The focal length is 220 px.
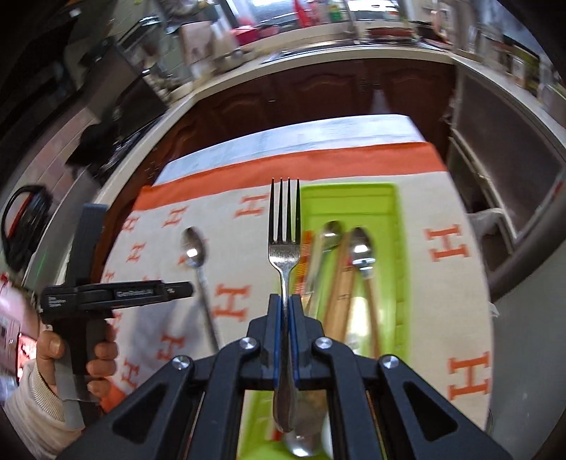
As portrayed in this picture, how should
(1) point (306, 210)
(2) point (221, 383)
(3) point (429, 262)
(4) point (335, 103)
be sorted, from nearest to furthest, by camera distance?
(2) point (221, 383)
(3) point (429, 262)
(1) point (306, 210)
(4) point (335, 103)

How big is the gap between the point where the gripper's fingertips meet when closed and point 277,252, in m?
0.03

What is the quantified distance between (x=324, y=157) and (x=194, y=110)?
725 mm

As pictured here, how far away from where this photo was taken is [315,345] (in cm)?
8.1

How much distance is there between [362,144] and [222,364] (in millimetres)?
376

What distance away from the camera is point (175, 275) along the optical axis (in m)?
0.29

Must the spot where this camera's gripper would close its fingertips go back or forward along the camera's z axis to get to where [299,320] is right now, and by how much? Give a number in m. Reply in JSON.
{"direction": "back", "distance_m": 0.031}

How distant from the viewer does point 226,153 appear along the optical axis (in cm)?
45.5

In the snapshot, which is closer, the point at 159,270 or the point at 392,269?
the point at 392,269

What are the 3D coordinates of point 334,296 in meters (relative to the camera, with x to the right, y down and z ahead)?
(0.050, 0.052, 0.205)

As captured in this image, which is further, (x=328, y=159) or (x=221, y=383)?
(x=328, y=159)

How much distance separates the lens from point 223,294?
251 mm

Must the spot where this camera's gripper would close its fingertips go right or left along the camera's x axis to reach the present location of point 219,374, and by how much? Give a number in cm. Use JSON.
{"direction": "left", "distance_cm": 2.3}

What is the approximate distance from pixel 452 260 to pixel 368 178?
160 mm

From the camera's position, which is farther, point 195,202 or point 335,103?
point 335,103

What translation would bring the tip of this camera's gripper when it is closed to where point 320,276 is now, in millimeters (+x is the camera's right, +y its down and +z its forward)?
(38, -2, 94)

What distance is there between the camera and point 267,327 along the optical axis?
95 mm

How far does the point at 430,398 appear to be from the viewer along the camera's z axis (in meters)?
0.04

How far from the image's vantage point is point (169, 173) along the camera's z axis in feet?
1.67

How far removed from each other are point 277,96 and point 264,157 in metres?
0.51

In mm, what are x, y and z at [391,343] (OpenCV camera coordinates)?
(99, 91, 165)

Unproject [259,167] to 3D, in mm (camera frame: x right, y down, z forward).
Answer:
(-43, -134, 366)

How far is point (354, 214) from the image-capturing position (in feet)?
0.83

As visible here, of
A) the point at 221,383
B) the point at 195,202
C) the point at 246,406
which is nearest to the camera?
the point at 221,383

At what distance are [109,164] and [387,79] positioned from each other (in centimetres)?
103.9

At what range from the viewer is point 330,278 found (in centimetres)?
22.0

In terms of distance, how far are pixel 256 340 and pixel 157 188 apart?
1.687 feet
